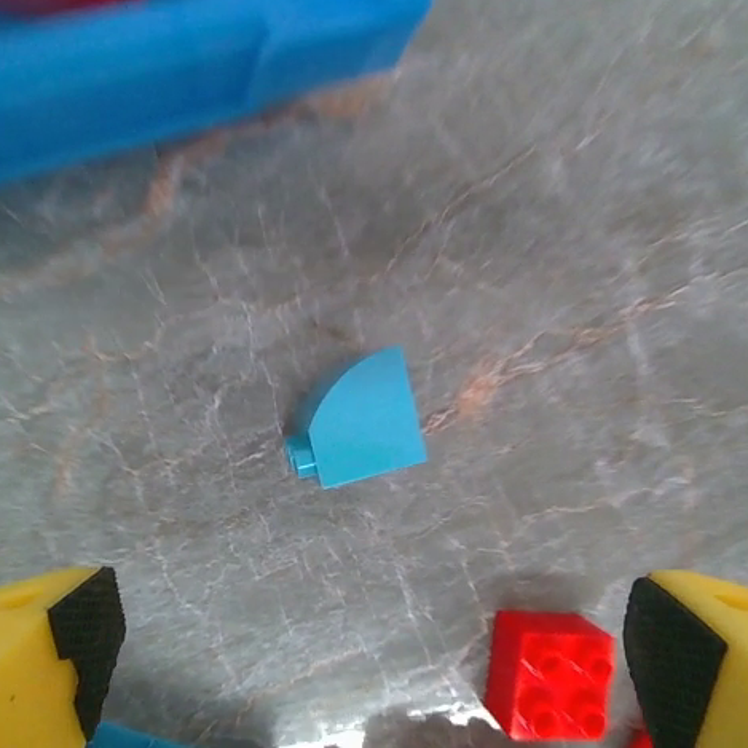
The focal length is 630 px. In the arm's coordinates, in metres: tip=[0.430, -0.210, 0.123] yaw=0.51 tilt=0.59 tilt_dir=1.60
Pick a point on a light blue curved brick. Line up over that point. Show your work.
Light blue curved brick: at (359, 421)
Where the gripper would land: (283, 503)
Offset right in the image ≈ 0.015 m
Offset up in the image ≈ 0.025 m
Image right, in the arm's axes = (cos(yaw), sin(yaw)) = (cos(0.51), sin(0.51)) = (0.873, 0.488)
Image up, in the arm's axes = (-sin(yaw), cos(yaw)) = (-0.488, 0.873)
Move = offset right · image right + offset up · image up = 0.015 · (0.873, 0.488) + 0.025 · (-0.488, 0.873) = (0.001, 0.029) m
Goal = tip + move = (0.430, -0.210) + (0.001, 0.029) = (0.431, -0.181) m
Length of the move = √(0.001² + 0.029²) = 0.029 m
Lined up already (within 0.02 m)? 0.029 ≥ 0.02, so no
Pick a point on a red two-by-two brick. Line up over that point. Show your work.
Red two-by-two brick: at (551, 673)
Where the gripper would land: (283, 503)
Offset right in the image ≈ 0.076 m
Offset up in the image ≈ -0.052 m
Image right, in the arm's axes = (cos(yaw), sin(yaw)) = (cos(0.51), sin(0.51)) = (0.873, 0.488)
Image up, in the arm's axes = (-sin(yaw), cos(yaw)) = (-0.488, 0.873)
Move = offset right · image right + offset up · image up = 0.076 · (0.873, 0.488) + (-0.052) · (-0.488, 0.873) = (0.092, -0.008) m
Goal = tip + move = (0.430, -0.210) + (0.092, -0.008) = (0.522, -0.218) m
Length of the move = √(0.092² + (-0.008)²) = 0.092 m
Lined up already (within 0.02 m)? 0.092 ≥ 0.02, so no
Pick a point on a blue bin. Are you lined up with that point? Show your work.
Blue bin: at (104, 78)
Where the gripper would land: (283, 503)
Offset right in the image ≈ -0.044 m
Offset up in the image ≈ 0.096 m
Image right, in the arm's axes = (cos(yaw), sin(yaw)) = (cos(0.51), sin(0.51)) = (0.873, 0.488)
Image up, in the arm's axes = (-sin(yaw), cos(yaw)) = (-0.488, 0.873)
Move = offset right · image right + offset up · image up = -0.044 · (0.873, 0.488) + 0.096 · (-0.488, 0.873) = (-0.085, 0.062) m
Goal = tip + move = (0.430, -0.210) + (-0.085, 0.062) = (0.345, -0.148) m
Length of the move = √((-0.085)² + 0.062²) = 0.105 m
Lined up (within 0.02 m)? 0.105 ≥ 0.02, so no
